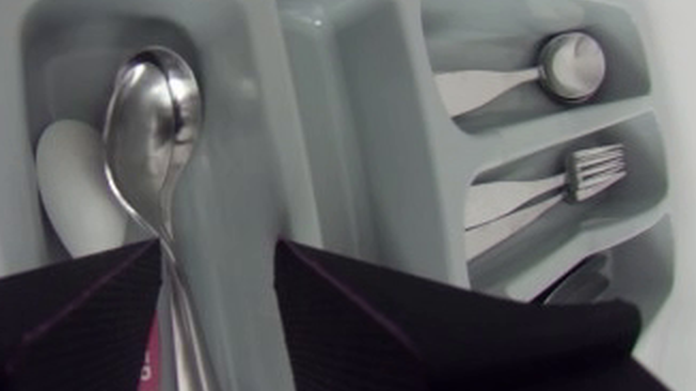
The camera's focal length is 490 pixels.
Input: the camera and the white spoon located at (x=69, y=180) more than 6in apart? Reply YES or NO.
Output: NO.
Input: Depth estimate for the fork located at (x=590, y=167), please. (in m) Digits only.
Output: 0.281
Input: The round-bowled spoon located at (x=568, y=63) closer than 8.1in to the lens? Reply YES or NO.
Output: NO.
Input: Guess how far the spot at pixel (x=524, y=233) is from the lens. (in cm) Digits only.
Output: 24.1
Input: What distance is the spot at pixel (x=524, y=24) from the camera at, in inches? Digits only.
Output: 9.6
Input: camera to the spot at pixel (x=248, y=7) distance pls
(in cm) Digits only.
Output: 11.4
